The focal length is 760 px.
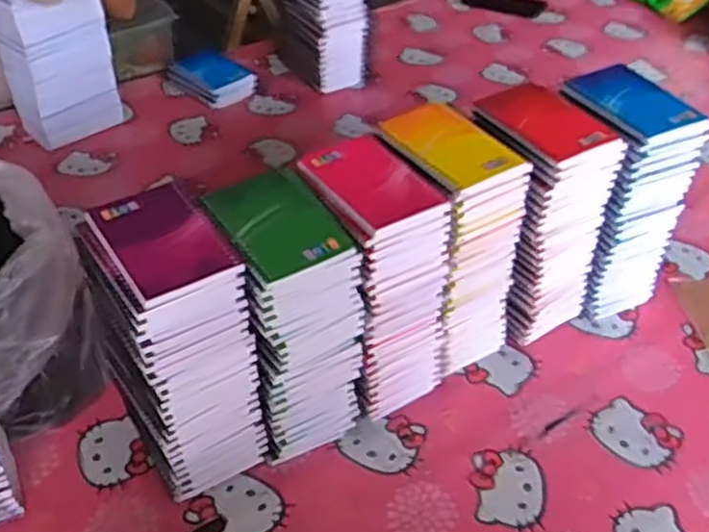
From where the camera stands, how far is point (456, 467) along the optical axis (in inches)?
29.96

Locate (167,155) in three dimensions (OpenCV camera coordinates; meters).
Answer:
(-0.288, -0.171, 1.175)

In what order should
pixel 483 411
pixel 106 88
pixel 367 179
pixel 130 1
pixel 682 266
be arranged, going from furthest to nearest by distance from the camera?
pixel 130 1, pixel 106 88, pixel 682 266, pixel 483 411, pixel 367 179

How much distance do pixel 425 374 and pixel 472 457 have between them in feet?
0.318

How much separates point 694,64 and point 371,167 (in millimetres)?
1010

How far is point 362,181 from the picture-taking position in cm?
70.3

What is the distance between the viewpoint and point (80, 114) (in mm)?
1174

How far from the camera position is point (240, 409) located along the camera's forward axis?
70.0cm

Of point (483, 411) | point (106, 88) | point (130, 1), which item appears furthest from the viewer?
point (130, 1)

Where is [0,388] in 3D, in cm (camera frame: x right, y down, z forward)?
(-34.3, 11.8, 73.9)

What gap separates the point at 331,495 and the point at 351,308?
0.197 meters

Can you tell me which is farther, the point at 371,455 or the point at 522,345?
the point at 522,345

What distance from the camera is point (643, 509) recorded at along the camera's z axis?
731 mm

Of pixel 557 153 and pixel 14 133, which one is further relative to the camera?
pixel 14 133

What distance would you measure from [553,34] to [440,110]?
34.82 inches

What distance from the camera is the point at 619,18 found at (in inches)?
61.63

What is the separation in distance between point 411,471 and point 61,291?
15.71 inches

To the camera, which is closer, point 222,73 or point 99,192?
point 99,192

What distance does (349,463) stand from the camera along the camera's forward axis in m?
0.764

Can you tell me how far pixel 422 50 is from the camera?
1462 millimetres

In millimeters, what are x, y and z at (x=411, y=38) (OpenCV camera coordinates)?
(113, -455, 1521)

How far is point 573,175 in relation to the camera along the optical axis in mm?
731

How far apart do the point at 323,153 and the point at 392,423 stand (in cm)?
28.6
